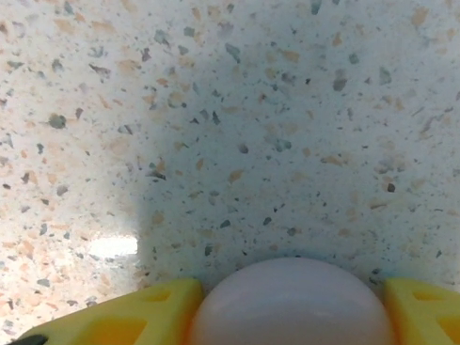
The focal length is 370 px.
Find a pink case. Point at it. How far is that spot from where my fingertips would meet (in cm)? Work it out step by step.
Where the fingertips would meet: pixel (290, 296), depth ≈ 9.3 cm
Pink case: pixel (292, 335), depth ≈ 7.4 cm
Ahead = object depth - fingertip depth = 7.4 - 9.3 = -1.9 cm
Right of the fingertips ≈ 0.0 cm
Down from the fingertips ≈ 0.1 cm
Distance = sqrt(ahead^2 + right^2 + down^2) = sqrt((-1.9)^2 + 0.0^2 + 0.1^2) = 1.9 cm
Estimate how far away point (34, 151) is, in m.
0.08
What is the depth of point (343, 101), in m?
0.08
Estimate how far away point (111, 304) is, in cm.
7.6
